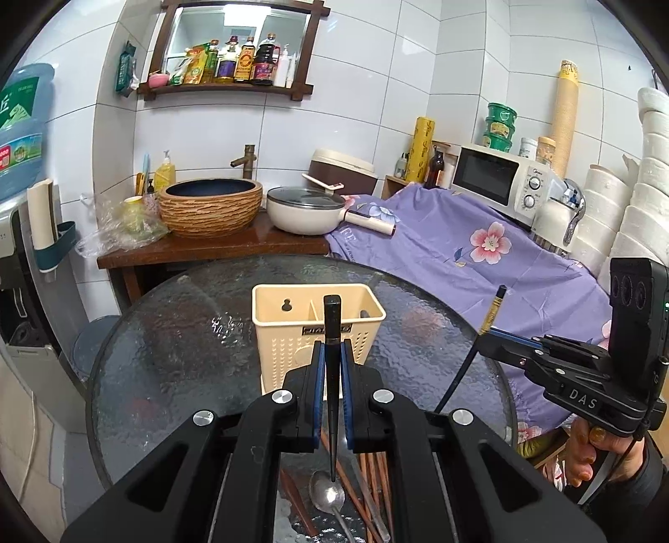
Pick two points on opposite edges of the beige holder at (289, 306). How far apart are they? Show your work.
Actual size ≈ 13.2 cm
Edges: (257, 340), (380, 323)
Apparent size = sqrt((380 - 257)^2 + (340 - 323)^2) = 124 px
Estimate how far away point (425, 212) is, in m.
1.015
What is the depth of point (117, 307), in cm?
68.5
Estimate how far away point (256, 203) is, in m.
0.798
